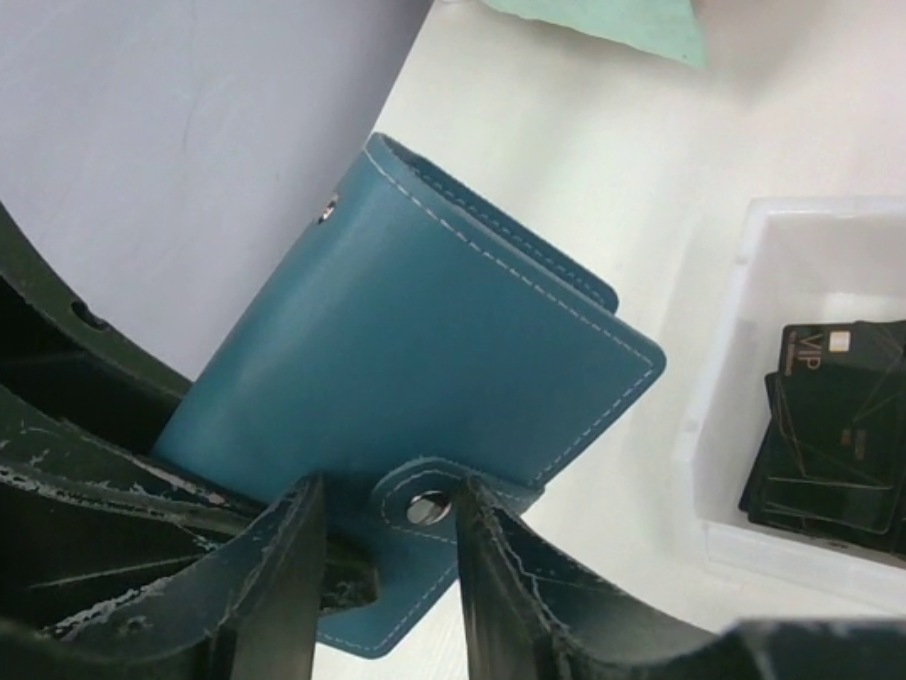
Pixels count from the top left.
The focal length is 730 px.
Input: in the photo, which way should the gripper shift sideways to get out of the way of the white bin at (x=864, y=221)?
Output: left
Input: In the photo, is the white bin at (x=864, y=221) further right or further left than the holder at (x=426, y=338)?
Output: right
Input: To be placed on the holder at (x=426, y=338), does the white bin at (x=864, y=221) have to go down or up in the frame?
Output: down
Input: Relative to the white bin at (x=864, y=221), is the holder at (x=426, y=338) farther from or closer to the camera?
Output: closer
